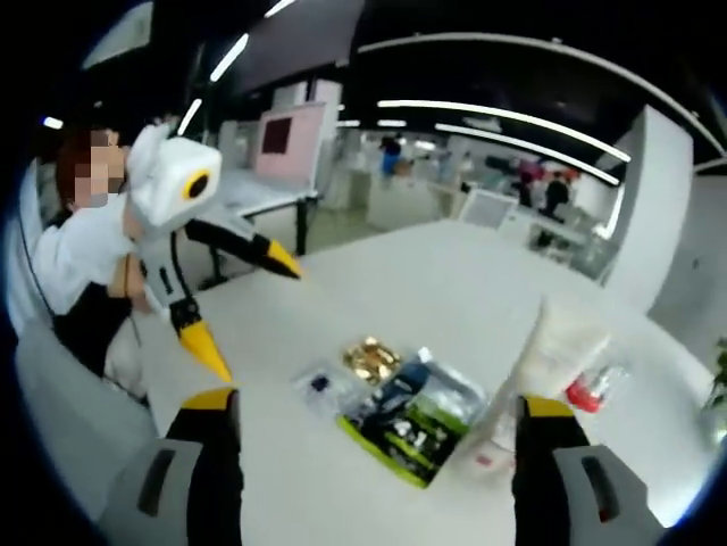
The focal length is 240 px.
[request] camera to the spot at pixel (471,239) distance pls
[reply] About 0.864 meters
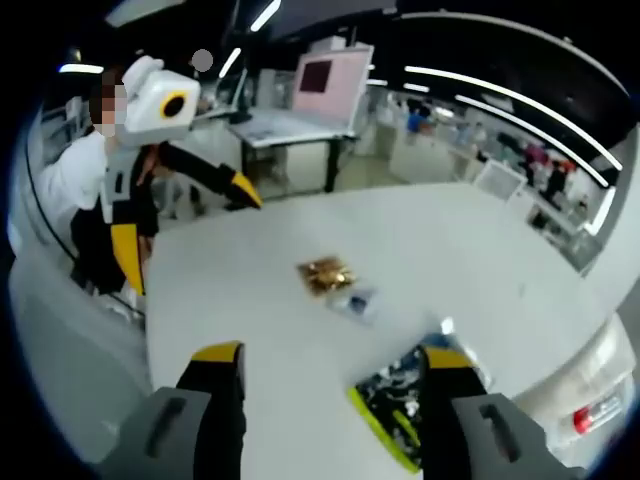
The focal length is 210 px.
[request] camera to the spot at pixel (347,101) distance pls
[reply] About 0.427 meters
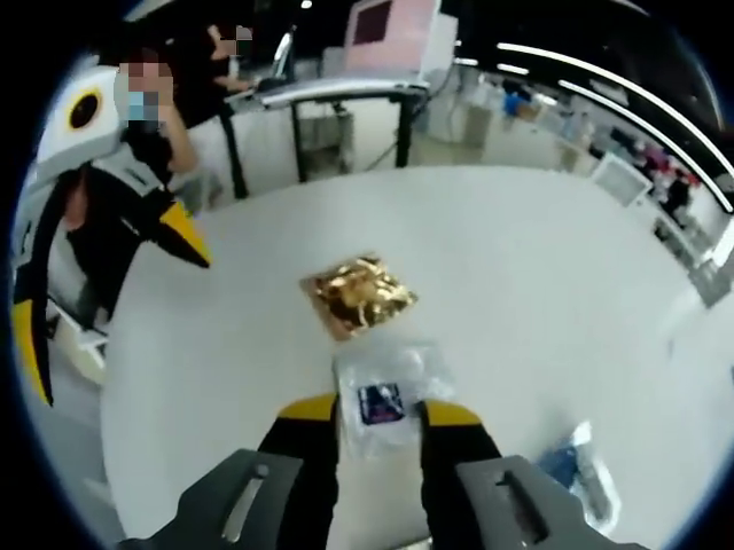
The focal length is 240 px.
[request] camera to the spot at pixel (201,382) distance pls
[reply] About 0.115 meters
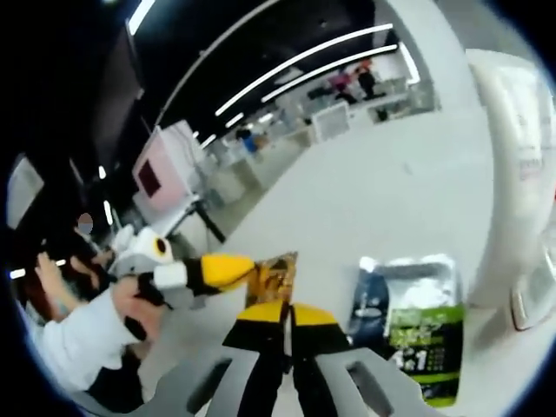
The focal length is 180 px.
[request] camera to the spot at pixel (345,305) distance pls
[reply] About 0.175 meters
